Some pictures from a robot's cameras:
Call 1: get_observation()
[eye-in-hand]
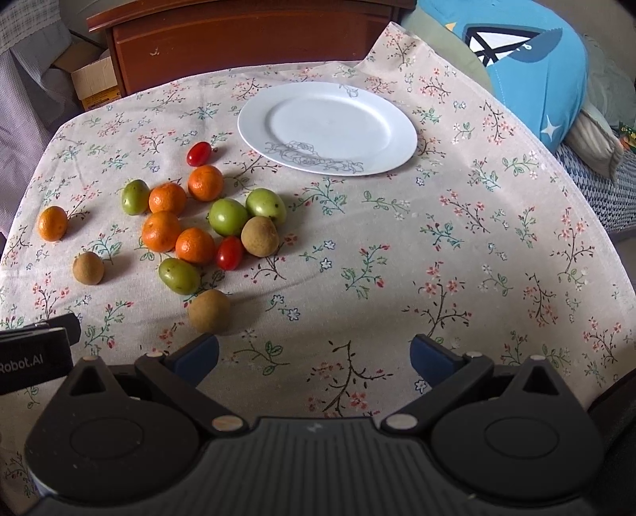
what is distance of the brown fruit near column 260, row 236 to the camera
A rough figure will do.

205 mm

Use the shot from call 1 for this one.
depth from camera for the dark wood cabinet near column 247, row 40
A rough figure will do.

342 mm

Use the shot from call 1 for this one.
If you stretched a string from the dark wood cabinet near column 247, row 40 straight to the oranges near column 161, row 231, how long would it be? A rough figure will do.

346 mm

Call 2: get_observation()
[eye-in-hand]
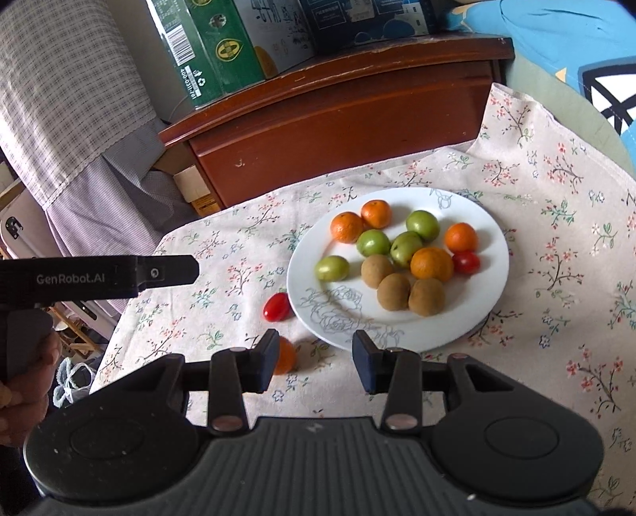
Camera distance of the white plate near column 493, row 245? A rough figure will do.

225 mm

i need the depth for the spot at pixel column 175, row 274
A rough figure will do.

167 mm

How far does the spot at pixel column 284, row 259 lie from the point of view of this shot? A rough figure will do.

324 mm

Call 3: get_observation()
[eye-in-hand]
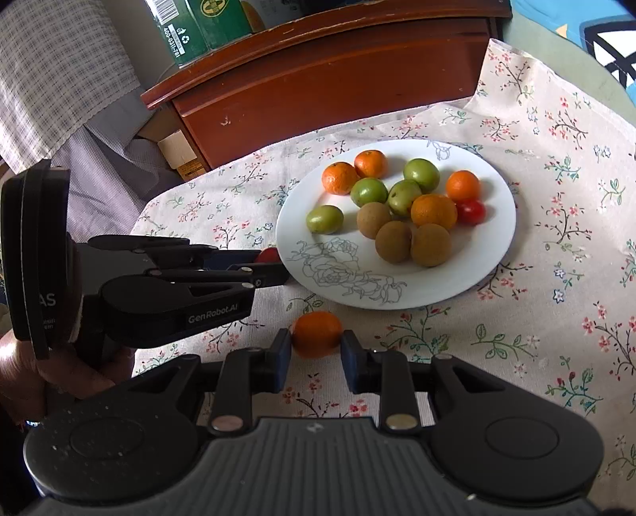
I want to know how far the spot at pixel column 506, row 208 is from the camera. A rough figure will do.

193 mm

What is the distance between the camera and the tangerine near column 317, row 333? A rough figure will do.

140 mm

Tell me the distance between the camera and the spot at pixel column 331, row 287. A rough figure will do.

204 mm

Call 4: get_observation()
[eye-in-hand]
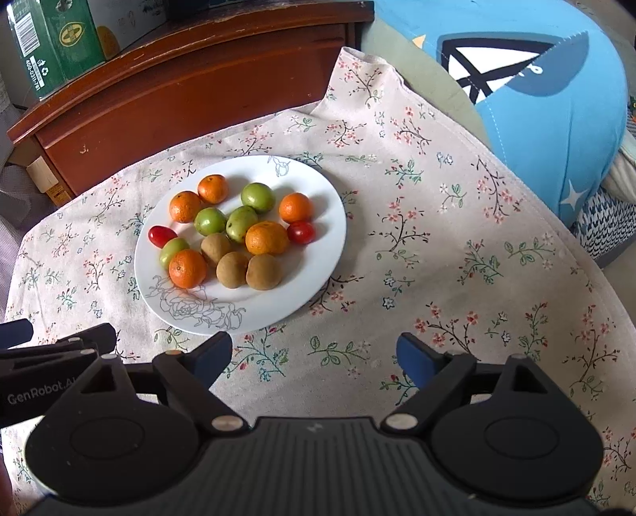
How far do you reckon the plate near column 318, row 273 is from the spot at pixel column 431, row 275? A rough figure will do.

95 mm

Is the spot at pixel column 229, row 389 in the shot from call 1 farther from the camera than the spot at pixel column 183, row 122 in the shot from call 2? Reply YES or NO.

NO

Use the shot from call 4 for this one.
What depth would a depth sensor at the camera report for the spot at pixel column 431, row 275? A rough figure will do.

235 mm

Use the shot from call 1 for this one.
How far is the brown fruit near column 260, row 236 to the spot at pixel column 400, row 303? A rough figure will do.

112 mm

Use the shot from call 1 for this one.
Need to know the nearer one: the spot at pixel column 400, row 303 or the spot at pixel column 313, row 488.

the spot at pixel column 313, row 488

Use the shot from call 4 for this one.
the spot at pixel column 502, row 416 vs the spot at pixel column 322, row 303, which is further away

the spot at pixel column 322, row 303

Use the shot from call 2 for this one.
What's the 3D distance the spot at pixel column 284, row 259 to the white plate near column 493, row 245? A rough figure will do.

214 mm

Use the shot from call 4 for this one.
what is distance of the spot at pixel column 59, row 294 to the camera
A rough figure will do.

254 mm

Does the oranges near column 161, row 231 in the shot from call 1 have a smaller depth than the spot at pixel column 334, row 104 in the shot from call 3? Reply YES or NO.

YES

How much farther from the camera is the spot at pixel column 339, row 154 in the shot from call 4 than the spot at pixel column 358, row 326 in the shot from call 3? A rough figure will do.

135 mm

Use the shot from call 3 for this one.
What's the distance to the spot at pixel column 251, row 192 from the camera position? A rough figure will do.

341 mm

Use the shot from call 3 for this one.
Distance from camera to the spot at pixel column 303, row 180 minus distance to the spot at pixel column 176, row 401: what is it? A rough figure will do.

237 mm

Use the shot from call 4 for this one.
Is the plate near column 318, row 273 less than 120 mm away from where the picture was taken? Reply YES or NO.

NO

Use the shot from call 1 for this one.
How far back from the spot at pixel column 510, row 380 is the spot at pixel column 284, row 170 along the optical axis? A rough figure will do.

204 mm

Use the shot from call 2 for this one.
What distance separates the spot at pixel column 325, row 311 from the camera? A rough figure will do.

243 mm

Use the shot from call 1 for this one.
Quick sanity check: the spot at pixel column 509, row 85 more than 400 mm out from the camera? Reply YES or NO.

NO

